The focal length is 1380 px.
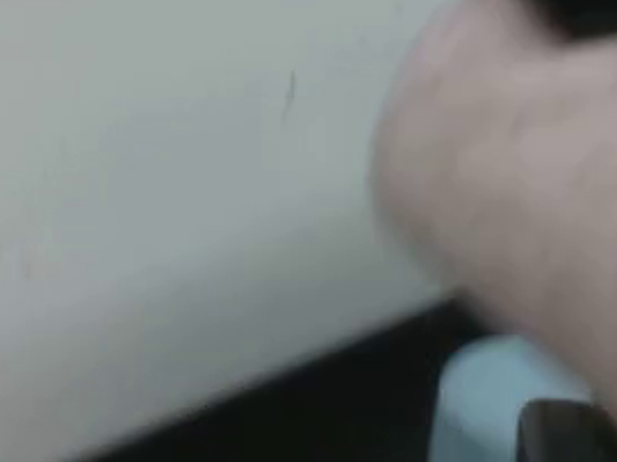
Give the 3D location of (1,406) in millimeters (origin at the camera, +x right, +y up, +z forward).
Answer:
(-143, -81, 654)

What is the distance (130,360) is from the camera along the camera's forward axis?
0.68 meters

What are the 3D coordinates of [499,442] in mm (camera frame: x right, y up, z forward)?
(67, -74, 489)

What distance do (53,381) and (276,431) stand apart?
114mm

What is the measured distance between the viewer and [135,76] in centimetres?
59.4

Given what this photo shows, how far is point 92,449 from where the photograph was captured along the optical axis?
0.69 metres

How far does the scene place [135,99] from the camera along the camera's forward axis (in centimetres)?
60.1

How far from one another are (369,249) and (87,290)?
16.1 centimetres

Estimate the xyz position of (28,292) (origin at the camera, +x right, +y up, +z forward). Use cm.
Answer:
(-12.6, -2.7, 62.7)

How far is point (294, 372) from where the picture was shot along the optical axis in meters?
0.73

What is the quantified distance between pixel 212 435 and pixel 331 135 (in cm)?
16.1

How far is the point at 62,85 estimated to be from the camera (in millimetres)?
577

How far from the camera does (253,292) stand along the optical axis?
703mm

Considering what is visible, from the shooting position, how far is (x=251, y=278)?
696 millimetres

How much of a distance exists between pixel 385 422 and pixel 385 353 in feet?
0.17

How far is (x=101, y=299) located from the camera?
2.138 ft

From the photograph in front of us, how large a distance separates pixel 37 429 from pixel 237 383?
0.11 meters

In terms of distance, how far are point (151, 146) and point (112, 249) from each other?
54 millimetres
